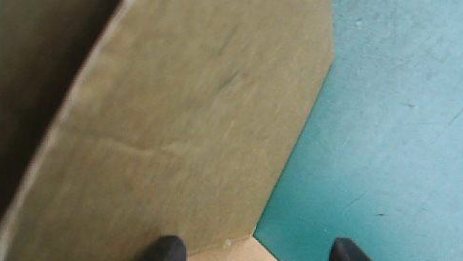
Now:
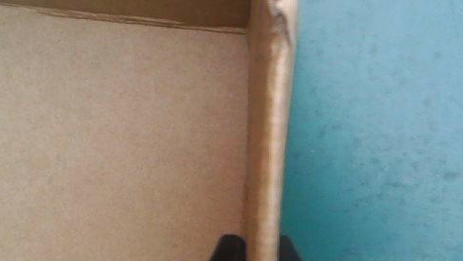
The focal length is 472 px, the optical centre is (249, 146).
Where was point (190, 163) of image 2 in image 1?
out of view
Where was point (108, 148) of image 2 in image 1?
out of view
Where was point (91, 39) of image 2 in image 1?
out of view
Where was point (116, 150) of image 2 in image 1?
out of view
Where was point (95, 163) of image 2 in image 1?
out of view
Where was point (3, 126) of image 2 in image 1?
out of view
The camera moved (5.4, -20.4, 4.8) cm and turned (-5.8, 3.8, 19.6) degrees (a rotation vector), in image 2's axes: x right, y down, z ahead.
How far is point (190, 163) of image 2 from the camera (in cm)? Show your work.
Same point in image 1: out of view, so can't triangulate
Estimated depth: about 15.6 cm
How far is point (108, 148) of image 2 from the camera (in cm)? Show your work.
Same point in image 1: out of view, so can't triangulate
Estimated depth: about 15.6 cm
